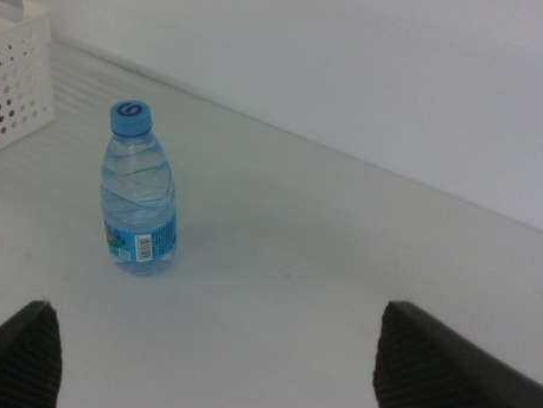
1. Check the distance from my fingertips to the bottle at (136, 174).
Approximately 31.0 cm
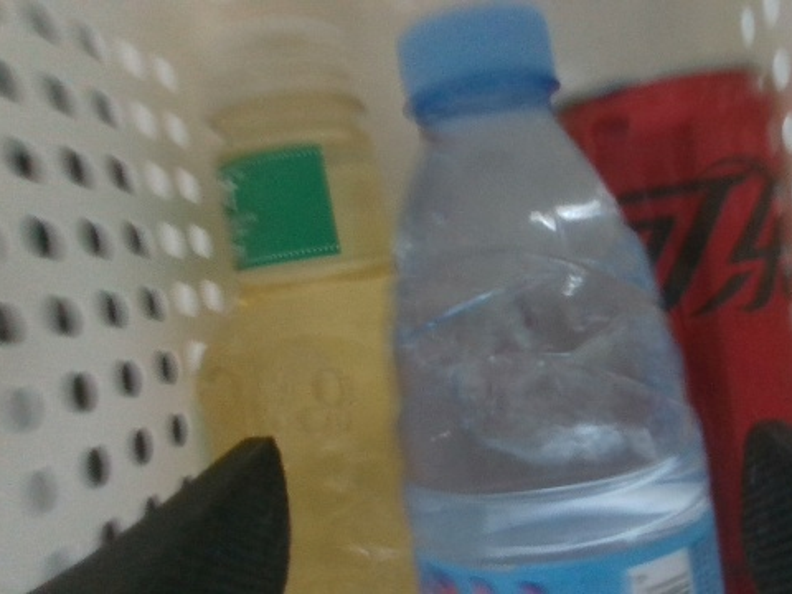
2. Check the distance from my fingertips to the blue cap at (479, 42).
Approximately 12.0 cm
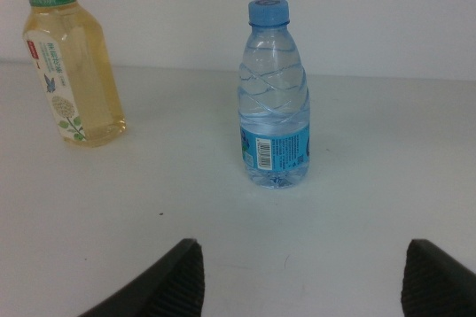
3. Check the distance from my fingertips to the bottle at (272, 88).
Approximately 23.0 cm
